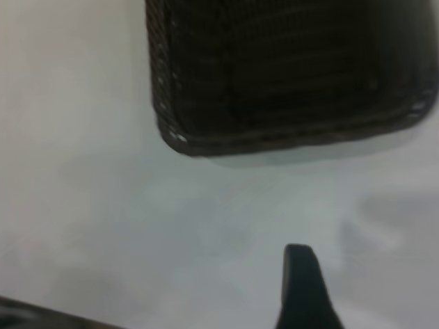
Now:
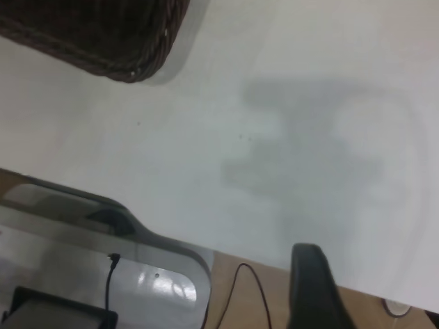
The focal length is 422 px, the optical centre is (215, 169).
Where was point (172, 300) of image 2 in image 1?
out of view
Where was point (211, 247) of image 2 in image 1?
out of view
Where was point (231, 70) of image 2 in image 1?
[307, 179]
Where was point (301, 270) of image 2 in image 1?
on the gripper
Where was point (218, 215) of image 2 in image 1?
out of view
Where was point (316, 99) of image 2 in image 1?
[419, 197]
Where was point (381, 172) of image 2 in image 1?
out of view
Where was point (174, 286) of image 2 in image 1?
out of view
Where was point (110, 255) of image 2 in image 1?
out of view
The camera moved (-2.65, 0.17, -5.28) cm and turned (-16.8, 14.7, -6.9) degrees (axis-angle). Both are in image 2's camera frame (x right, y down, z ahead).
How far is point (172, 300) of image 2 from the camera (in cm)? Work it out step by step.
Same point in image 1: out of view, so can't triangulate
Depth: about 77.6 cm
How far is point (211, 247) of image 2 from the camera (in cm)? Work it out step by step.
Same point in image 1: out of view, so can't triangulate
Depth: about 46.0 cm
